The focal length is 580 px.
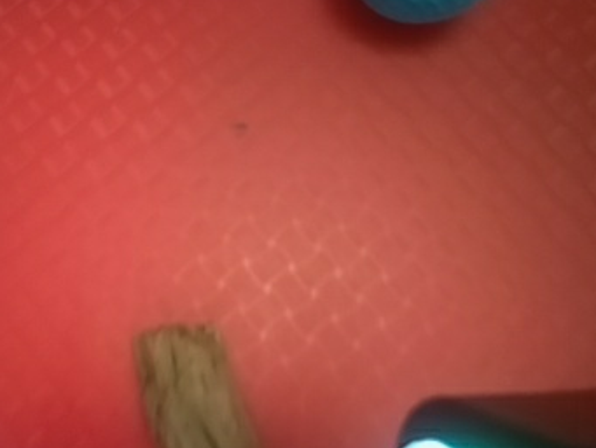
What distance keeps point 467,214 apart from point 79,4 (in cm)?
11.8

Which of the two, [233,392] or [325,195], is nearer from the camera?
[233,392]

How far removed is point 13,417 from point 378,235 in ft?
0.338

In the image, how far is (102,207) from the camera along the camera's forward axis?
0.145 metres

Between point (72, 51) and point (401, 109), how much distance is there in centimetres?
8.9

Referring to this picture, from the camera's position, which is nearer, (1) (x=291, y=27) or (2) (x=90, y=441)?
(2) (x=90, y=441)

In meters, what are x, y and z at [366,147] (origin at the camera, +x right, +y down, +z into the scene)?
(0.018, -0.020, 0.156)

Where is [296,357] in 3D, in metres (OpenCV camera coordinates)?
(0.000, 0.033, 0.143)

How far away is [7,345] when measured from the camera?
0.134 metres

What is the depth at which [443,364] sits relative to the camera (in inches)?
5.79

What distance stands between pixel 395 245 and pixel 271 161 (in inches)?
1.50

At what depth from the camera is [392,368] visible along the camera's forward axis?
0.145 meters

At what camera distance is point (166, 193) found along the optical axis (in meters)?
0.147

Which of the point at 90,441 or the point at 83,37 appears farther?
the point at 83,37

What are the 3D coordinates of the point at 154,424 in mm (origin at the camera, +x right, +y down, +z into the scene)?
(-33, 47, 129)

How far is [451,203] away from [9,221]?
11.4cm

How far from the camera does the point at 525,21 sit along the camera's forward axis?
17.0cm

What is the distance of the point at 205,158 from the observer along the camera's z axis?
15.1cm

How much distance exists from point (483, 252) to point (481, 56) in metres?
0.053

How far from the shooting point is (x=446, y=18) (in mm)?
154

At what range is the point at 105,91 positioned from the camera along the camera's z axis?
0.496 feet
